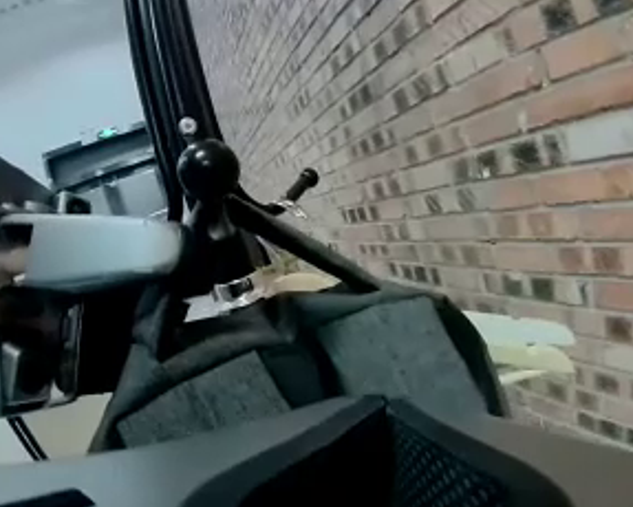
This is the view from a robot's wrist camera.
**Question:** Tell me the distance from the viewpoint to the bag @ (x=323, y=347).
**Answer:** 18.3 cm

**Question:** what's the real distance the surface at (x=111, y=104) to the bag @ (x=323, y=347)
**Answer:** 629.3 cm

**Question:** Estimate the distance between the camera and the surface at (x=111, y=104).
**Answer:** 492.6 cm

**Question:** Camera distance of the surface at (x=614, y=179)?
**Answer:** 31.6 cm

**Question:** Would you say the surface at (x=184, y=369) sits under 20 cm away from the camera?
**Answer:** Yes

